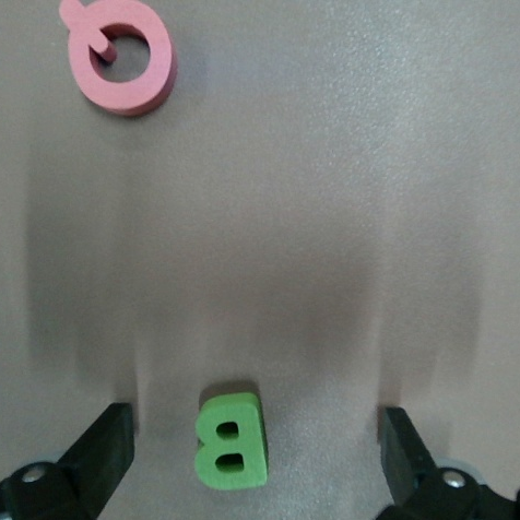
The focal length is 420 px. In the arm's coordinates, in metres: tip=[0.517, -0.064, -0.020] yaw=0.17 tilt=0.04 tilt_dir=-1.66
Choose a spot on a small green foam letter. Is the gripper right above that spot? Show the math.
Small green foam letter: pixel (232, 456)
Where the gripper would land: (258, 426)
Offset right in the image ≈ -0.009 m
Offset up in the image ≈ -0.004 m
Image right, in the arm's axes = (cos(yaw), sin(yaw)) = (cos(0.17), sin(0.17)) = (0.986, 0.169)
Image up, in the arm's axes = (-sin(yaw), cos(yaw)) = (-0.169, 0.986)
Move = offset right × image right + offset up × image up = -0.009 × (0.986, 0.169) + (-0.004) × (-0.169, 0.986) = (-0.008, -0.005) m
Goal = tip + move = (0.517, -0.064) + (-0.008, -0.005) = (0.509, -0.069) m
Length of the move = √((-0.008)² + (-0.005)²) = 0.009 m
Lined up (within 0.02 m)? 0.009 < 0.02, so yes
